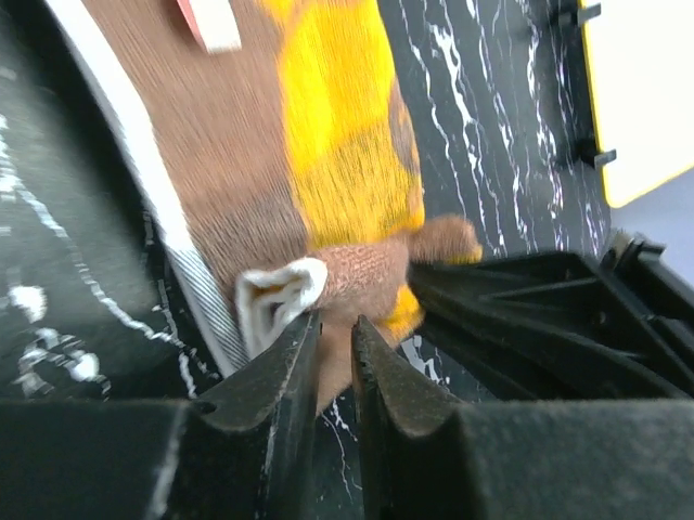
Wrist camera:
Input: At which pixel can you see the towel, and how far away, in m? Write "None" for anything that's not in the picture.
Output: x=344, y=141, 0.179 metres
